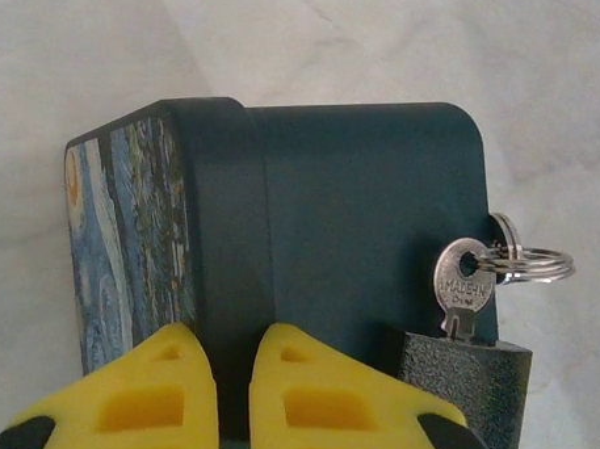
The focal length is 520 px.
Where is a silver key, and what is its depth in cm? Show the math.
Position in the image: (464, 294)
Endpoints: (464, 238), (464, 339)
Size in pixels = 339 - 238 = 101 px
True size ≈ 2.0 cm
Distance = focal length × true size / size in pixels = 520 × 2.0 / 101 = 10.3 cm
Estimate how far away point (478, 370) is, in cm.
9.8
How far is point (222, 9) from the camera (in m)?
0.228
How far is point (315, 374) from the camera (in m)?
0.073
